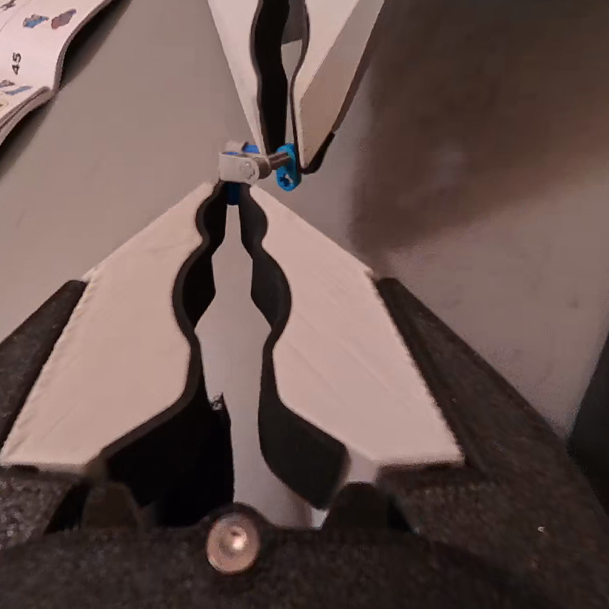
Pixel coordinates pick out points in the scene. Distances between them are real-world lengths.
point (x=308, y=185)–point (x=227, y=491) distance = 119 mm
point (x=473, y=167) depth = 192 mm
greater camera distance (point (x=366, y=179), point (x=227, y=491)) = point (x=366, y=179)
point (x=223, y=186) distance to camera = 130 mm
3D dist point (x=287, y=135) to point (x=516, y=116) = 91 mm
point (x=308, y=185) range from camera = 201 mm
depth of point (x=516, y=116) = 196 mm
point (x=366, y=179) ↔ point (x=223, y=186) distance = 85 mm
